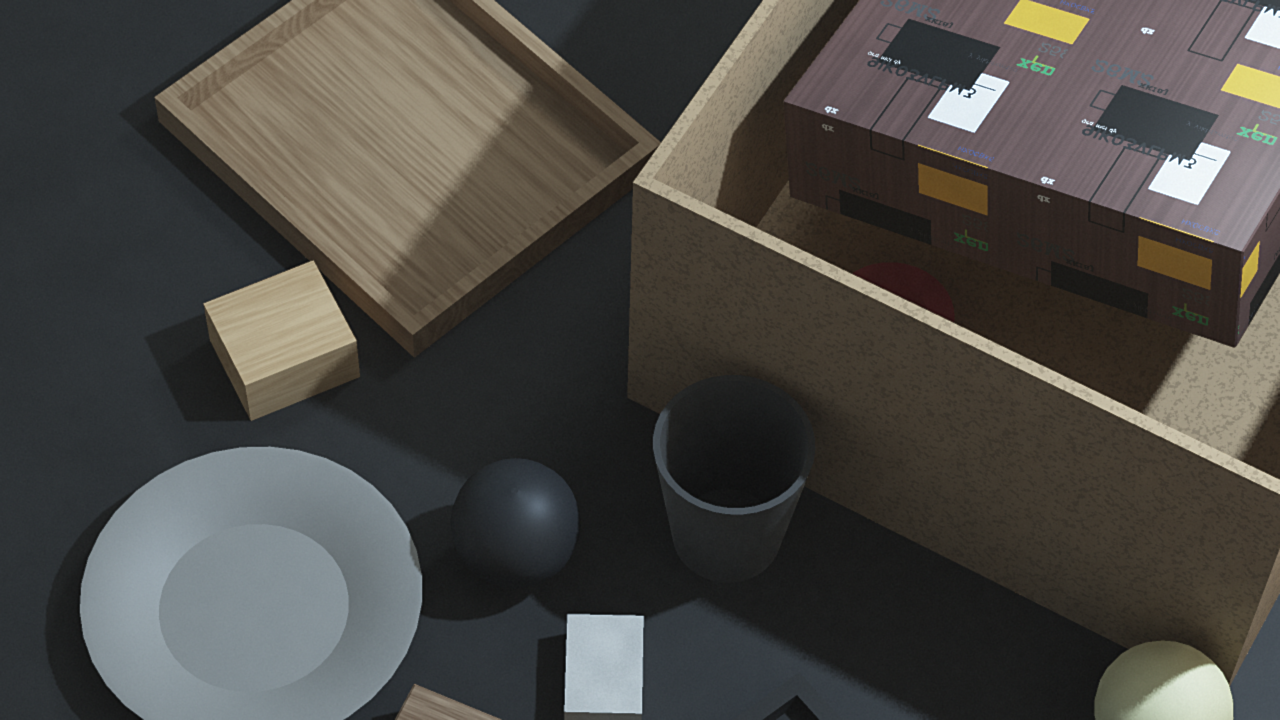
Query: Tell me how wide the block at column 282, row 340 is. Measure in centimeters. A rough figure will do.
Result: 6
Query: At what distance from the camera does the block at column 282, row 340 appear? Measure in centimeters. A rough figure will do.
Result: 148
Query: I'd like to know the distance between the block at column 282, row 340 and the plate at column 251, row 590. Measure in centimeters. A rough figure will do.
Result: 12
